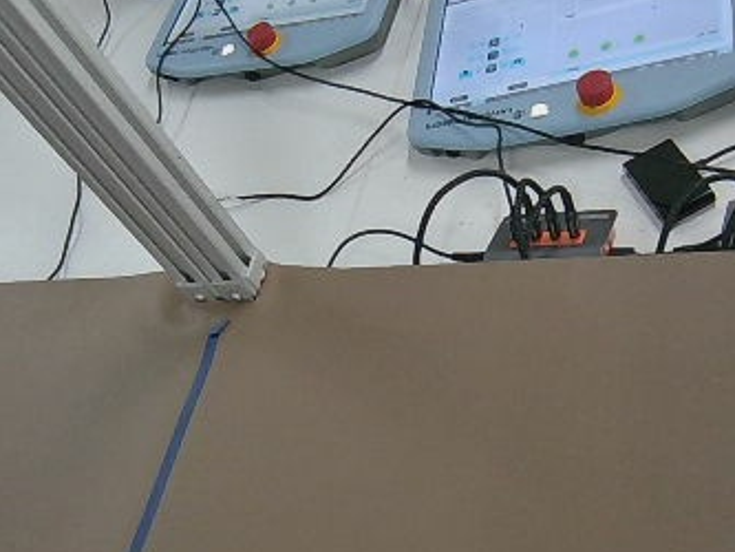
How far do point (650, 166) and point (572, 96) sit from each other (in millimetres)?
98

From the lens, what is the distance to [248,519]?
64.3cm

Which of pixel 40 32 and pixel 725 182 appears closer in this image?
pixel 40 32

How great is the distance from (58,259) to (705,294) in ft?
2.296

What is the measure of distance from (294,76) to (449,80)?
214mm

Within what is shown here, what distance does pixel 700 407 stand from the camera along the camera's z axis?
1.846ft

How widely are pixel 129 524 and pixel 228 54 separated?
1.929 feet

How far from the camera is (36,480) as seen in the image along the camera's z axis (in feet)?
2.433

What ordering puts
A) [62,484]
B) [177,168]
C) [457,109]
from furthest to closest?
[457,109]
[62,484]
[177,168]

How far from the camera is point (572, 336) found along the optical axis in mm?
625

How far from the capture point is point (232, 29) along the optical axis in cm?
113.8

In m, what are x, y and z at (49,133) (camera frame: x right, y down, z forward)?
(-0.196, -0.087, 0.645)

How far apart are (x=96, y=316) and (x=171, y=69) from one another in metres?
0.410

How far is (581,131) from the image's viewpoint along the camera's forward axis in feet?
2.724

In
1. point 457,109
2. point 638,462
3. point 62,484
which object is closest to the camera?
point 638,462

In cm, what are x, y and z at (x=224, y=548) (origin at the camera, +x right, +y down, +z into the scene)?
(-9.1, 17.3, 63.7)

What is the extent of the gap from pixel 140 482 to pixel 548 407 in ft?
0.950

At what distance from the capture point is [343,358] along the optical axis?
27.19 inches

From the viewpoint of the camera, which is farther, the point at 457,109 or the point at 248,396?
the point at 457,109

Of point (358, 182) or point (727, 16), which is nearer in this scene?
point (727, 16)

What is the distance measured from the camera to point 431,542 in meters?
0.581

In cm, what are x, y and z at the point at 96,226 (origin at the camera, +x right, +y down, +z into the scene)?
(-28.3, -5.1, 107.8)

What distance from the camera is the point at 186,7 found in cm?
120.6
